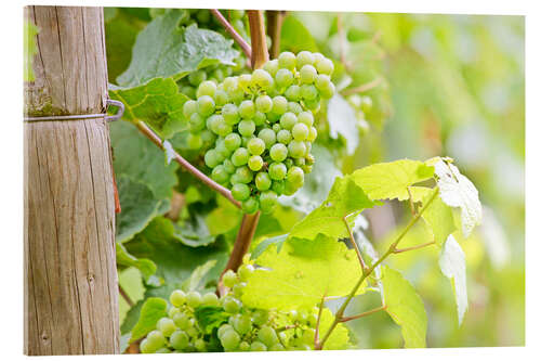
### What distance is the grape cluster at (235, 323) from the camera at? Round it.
78cm.

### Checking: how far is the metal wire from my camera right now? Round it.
75cm.

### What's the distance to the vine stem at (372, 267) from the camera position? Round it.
76cm.

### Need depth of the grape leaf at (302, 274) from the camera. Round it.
79cm.

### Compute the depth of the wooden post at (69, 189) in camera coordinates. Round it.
75cm.

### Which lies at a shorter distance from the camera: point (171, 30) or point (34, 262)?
Point (34, 262).

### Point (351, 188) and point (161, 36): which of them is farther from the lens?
Point (161, 36).

